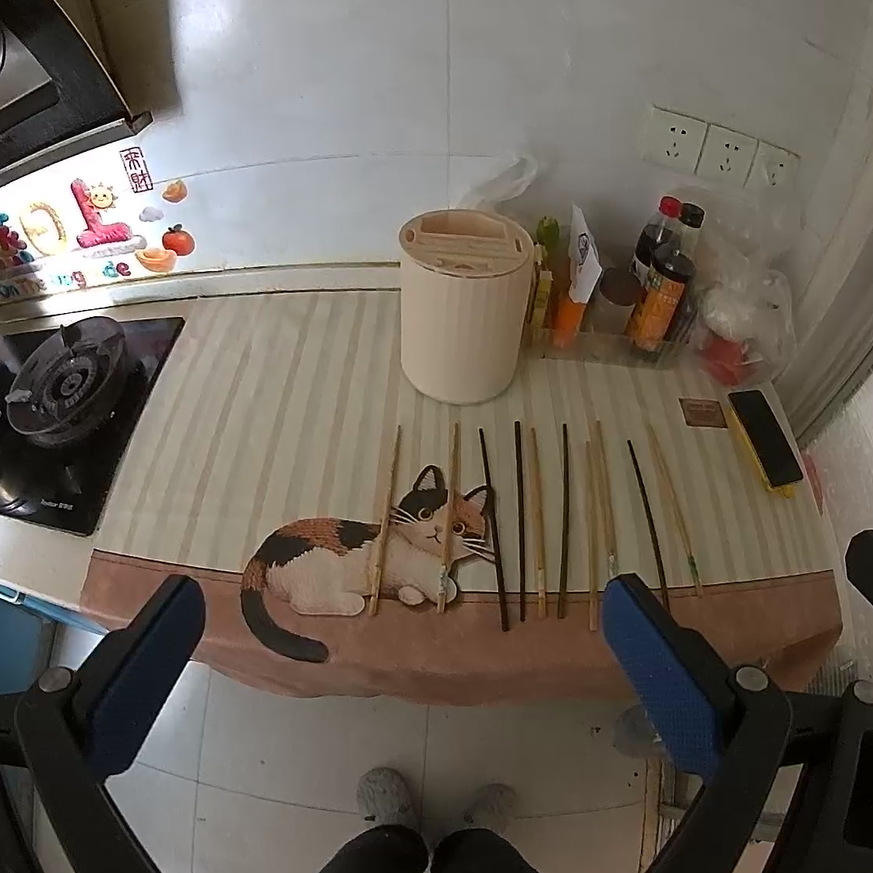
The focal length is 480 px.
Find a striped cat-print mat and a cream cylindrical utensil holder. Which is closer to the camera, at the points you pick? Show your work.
Striped cat-print mat: pixel (259, 408), depth ~ 55.6 cm
Cream cylindrical utensil holder: pixel (466, 307), depth ~ 43.6 cm
Depths: 43.6 < 55.6
Closer to the camera: cream cylindrical utensil holder
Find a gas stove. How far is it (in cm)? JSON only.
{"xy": [40, 408], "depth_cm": 56.2}
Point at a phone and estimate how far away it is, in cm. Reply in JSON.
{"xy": [765, 435], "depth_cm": 46.2}
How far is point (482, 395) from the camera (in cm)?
52.8
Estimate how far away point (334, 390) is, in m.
0.564
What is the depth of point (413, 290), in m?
0.459
